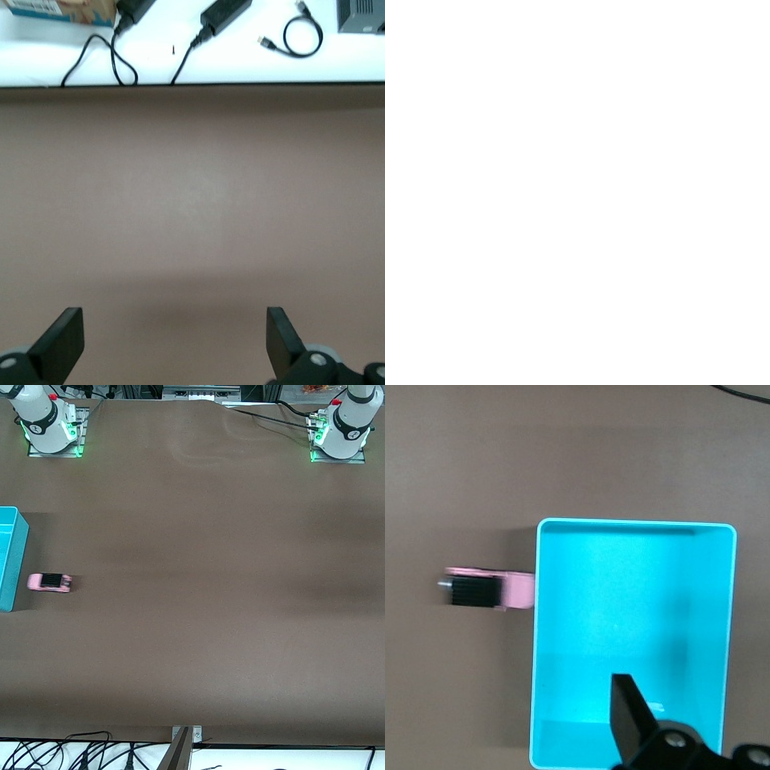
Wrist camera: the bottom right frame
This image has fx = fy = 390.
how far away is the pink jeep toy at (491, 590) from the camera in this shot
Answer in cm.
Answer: 53.8 cm
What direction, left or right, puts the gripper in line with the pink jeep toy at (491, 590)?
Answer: left
